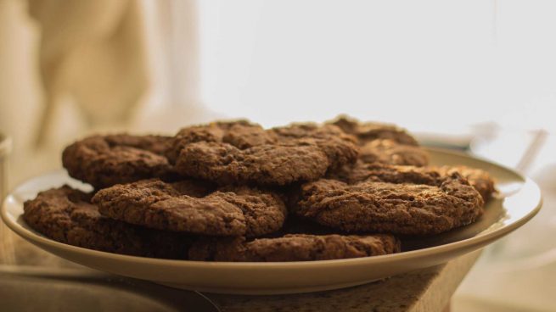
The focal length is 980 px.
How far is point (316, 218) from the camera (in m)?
0.43
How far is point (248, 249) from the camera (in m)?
0.40
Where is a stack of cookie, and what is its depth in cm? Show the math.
Position in the image: (258, 192)
Endpoints: (27, 202), (492, 188)
Size in pixels = sqrt((492 - 27)^2 + (202 - 188)^2) = 465 px
Physical size ≈ 21.1 cm
Distance = focal length * physical size / size in pixels = 980 * 21.1 / 465 = 44.5 cm
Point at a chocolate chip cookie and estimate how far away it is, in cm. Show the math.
Position in the image: (293, 247)
Endpoints: (189, 251), (398, 244)
Size in pixels = sqrt((398 - 189)^2 + (251 - 244)^2) = 209 px
Physical size ≈ 8.6 cm
Distance = focal length * physical size / size in pixels = 980 * 8.6 / 209 = 40.3 cm
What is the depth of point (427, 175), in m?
0.48
